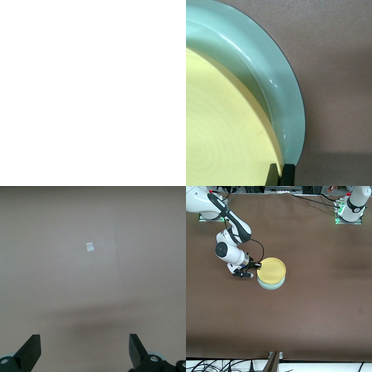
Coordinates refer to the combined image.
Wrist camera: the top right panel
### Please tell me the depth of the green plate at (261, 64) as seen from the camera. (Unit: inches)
6.2

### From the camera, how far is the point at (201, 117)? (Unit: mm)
175

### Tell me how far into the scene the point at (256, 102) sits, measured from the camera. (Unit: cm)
14.5

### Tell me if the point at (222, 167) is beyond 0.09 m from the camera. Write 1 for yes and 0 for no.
1

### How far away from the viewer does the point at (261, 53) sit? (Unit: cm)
15.8

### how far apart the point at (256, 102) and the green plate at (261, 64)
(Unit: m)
0.028

